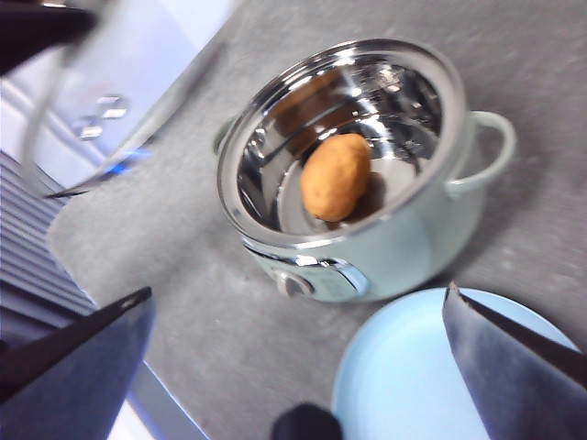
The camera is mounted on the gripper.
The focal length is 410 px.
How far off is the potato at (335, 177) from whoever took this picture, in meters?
Approximately 0.386m
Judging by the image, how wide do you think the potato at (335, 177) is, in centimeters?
Approximately 6.7cm
